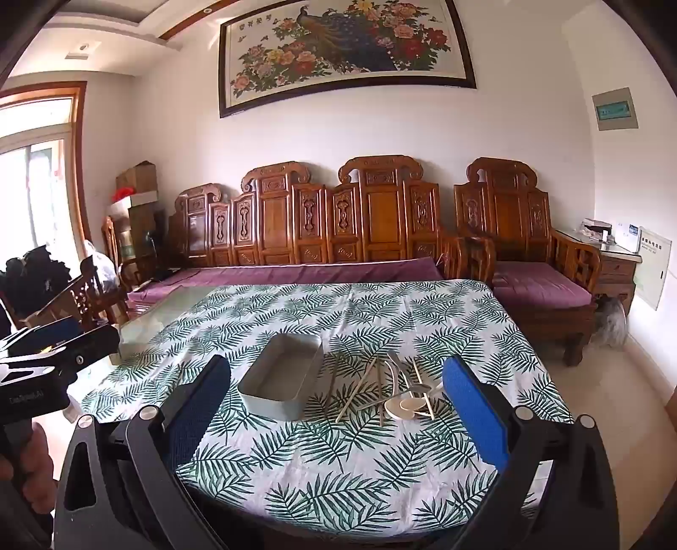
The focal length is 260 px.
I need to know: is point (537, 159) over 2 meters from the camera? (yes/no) no
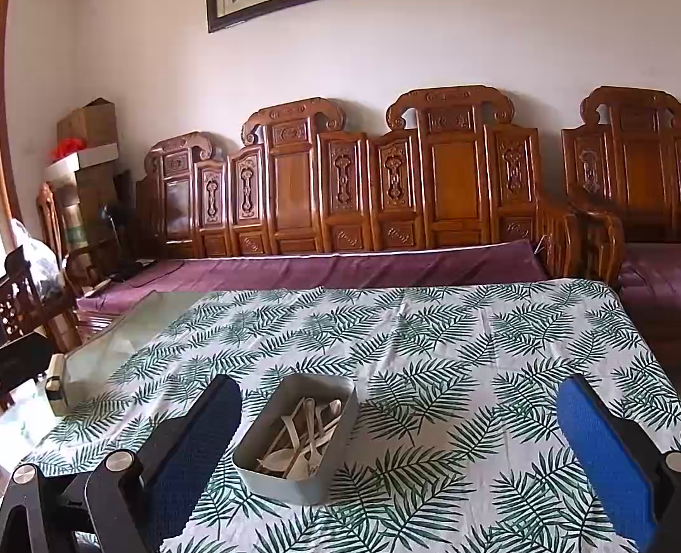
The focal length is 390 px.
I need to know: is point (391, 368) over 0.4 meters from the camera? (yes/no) yes
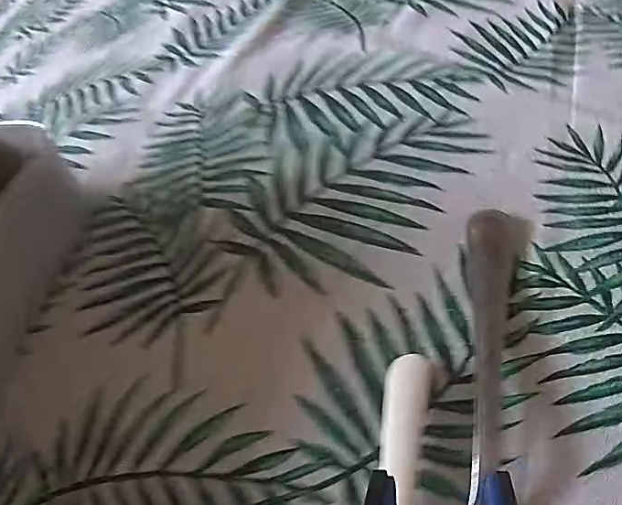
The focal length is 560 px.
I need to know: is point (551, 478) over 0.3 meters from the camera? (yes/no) no
